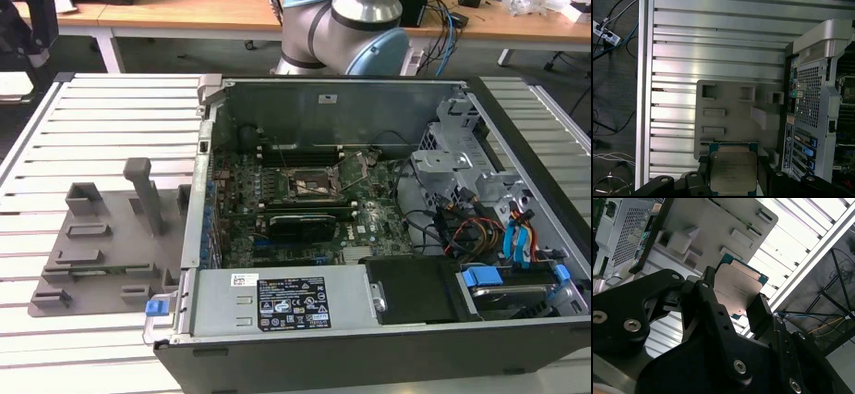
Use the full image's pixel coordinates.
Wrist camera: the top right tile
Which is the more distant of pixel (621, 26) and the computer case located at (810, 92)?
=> Of pixel (621, 26) and the computer case located at (810, 92), the one sitting further away is pixel (621, 26).
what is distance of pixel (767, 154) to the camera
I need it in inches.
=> The range from the camera to pixel (767, 154) is 15.3 in.
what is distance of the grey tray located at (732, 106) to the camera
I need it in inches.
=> The distance from the camera to the grey tray located at (732, 106) is 16.2 in.
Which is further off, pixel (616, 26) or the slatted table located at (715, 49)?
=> In terms of distance to the camera, between pixel (616, 26) and the slatted table located at (715, 49) the larger belongs to pixel (616, 26).
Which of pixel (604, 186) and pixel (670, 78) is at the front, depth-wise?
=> Between pixel (604, 186) and pixel (670, 78), the one that comes first in depth is pixel (670, 78).
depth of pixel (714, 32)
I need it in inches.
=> Pixel (714, 32) has a depth from the camera of 16.0 in.
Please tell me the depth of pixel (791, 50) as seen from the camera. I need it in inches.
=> From where the picture was taken, pixel (791, 50) is about 14.5 in away.
